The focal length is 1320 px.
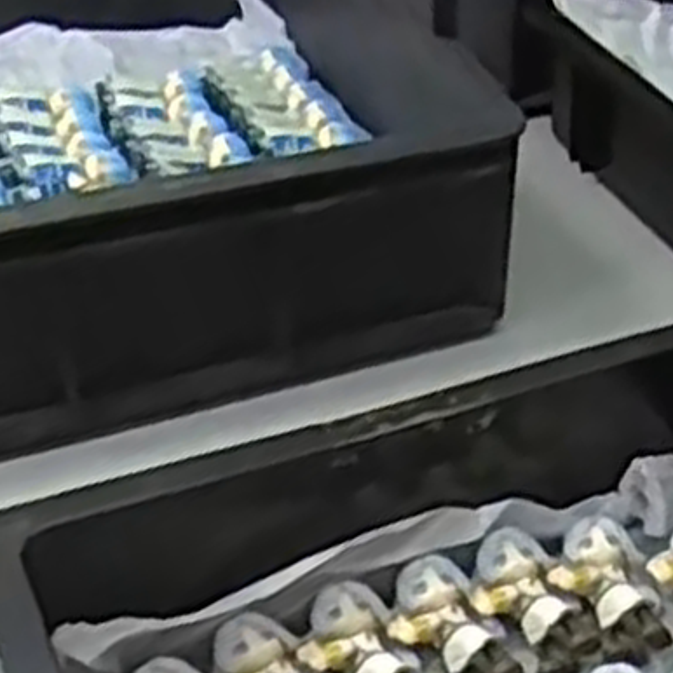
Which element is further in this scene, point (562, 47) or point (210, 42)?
point (210, 42)

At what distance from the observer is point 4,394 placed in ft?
1.953

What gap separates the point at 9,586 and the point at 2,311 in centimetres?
18.8

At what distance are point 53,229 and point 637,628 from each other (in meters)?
0.285

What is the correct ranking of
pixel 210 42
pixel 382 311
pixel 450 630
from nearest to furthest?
pixel 450 630, pixel 382 311, pixel 210 42

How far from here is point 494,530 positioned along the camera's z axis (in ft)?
1.699

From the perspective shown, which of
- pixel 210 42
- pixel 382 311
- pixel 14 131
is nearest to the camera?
pixel 382 311

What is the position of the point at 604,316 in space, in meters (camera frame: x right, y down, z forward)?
(0.139, -0.010, 0.676)

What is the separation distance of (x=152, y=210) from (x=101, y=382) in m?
0.088

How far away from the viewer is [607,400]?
1.908 feet

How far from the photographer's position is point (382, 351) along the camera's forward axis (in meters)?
0.668

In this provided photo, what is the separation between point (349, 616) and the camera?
0.485m

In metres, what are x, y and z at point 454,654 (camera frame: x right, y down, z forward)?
(0.043, 0.117, 0.481)

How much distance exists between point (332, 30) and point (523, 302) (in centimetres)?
20.2

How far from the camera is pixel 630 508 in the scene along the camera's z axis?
545 mm

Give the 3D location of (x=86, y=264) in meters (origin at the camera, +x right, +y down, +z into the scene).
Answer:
(-0.106, -0.031, 0.572)

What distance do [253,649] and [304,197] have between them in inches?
8.20

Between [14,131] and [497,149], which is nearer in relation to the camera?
[497,149]

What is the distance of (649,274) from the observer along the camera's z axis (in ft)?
2.294

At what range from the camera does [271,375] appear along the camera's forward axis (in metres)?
0.651

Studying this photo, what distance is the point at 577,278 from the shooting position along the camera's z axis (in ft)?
2.296

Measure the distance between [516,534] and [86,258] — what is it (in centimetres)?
21.5

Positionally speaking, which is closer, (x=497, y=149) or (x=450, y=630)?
(x=450, y=630)
